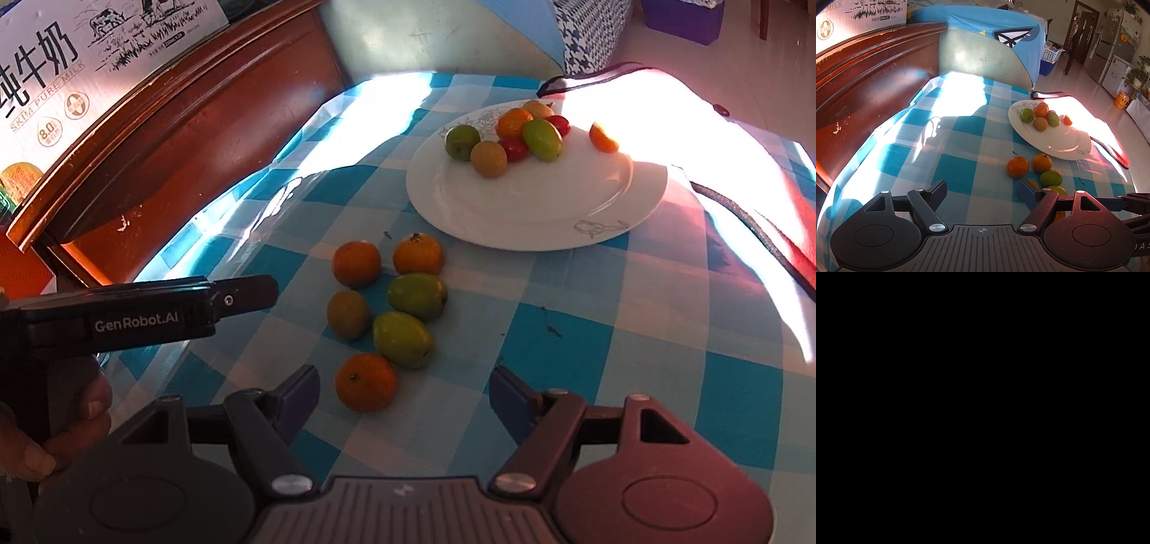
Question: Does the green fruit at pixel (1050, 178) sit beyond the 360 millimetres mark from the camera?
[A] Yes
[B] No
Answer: B

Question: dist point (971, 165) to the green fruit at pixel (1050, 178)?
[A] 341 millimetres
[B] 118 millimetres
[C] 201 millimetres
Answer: B

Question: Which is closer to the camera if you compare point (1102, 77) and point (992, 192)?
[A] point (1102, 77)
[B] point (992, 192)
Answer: B

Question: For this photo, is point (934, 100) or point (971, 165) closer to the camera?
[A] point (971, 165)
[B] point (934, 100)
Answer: A

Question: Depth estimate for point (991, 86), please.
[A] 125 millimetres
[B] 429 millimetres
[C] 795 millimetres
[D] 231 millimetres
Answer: B

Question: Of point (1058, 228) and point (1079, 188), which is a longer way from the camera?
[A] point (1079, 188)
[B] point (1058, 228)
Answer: A

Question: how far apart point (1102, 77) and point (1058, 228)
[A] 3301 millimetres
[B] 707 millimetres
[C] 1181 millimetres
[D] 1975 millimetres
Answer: A

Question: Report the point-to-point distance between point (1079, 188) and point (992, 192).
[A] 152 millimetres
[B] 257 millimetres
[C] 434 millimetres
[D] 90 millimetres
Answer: A

